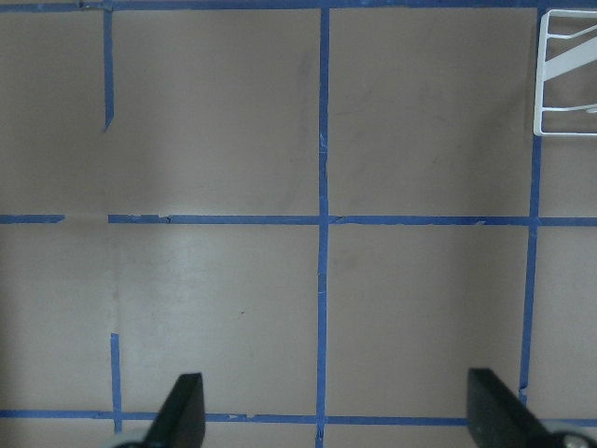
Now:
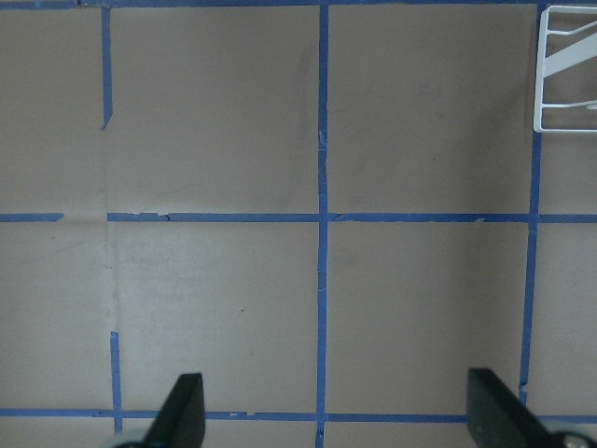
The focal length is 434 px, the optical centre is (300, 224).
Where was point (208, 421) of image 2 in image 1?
[208, 423]
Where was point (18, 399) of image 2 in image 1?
[18, 401]
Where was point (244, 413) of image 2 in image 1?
[244, 415]
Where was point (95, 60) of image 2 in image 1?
[97, 62]
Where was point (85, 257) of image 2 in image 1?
[86, 258]
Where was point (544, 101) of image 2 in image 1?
[544, 104]
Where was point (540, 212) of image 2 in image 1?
[540, 215]
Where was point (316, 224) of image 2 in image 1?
[317, 226]
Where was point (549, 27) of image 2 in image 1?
[550, 31]
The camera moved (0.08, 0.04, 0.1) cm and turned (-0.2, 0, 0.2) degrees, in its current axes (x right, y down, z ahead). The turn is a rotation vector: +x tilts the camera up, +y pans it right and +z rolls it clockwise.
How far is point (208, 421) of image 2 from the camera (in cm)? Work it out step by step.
Same point in image 1: (208, 423)
Lens distortion: small
Without the rotation = (208, 423) rotated by (0.2, 0, -0.2) degrees = (209, 421)
Shift in x = 209 - 208 = 1 px, too small to triangulate
Estimated depth ≈ 52.3 cm
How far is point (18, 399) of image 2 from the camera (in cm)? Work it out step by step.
Same point in image 1: (18, 401)
Lens distortion: small
Without the rotation = (18, 401) rotated by (0.2, 0, -0.2) degrees = (19, 400)
Shift in x = 19 - 18 = 1 px, too small to triangulate
Estimated depth ≈ 52.6 cm
